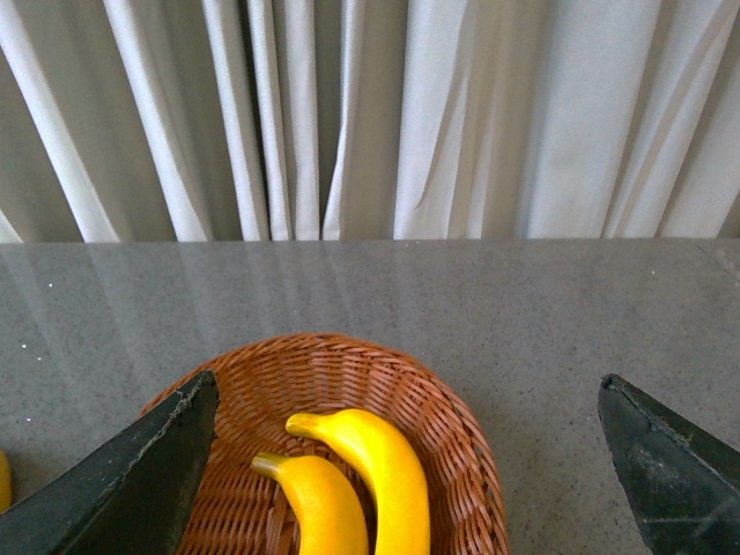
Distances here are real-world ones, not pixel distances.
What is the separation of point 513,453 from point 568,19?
1.469 feet

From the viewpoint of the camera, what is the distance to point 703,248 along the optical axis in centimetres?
62.0

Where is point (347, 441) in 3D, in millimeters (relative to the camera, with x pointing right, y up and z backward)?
(-15, -107, -312)

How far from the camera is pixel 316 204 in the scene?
63.0 centimetres

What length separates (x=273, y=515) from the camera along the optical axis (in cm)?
30.9

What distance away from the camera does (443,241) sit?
65.0cm

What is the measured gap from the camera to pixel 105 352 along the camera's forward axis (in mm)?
466

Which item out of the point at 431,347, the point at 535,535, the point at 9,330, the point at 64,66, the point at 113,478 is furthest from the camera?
the point at 64,66

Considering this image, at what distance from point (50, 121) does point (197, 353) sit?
0.357 m

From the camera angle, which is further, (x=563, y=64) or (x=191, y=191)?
(x=191, y=191)

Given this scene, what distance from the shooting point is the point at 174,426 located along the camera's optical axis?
7.9cm

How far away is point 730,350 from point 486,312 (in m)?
0.237

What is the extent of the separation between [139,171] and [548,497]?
635 mm

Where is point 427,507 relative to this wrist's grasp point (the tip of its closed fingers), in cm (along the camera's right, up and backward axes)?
(2.5, -10.8, -16.7)

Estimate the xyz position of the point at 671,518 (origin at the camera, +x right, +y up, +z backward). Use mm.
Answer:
(52, -41, -79)

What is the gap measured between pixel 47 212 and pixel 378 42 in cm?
52.9

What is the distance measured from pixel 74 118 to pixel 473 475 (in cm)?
61.3

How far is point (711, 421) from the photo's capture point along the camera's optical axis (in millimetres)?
380

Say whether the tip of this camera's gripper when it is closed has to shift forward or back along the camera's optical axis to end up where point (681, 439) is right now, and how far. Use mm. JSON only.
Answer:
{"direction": "back", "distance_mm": 24}

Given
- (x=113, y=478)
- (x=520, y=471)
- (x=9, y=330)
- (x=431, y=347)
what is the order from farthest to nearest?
1. (x=9, y=330)
2. (x=431, y=347)
3. (x=520, y=471)
4. (x=113, y=478)

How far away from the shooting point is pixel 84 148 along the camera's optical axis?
58.9cm

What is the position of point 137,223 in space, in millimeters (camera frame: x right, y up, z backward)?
(-348, 89, -684)

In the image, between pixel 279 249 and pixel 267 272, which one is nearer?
pixel 267 272

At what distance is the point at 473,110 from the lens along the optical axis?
1.752ft

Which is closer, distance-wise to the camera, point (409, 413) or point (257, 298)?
point (409, 413)

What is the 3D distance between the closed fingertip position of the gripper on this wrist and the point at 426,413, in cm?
24.3

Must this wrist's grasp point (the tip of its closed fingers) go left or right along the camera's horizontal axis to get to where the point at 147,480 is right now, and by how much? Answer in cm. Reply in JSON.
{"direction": "left", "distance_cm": 4.3}
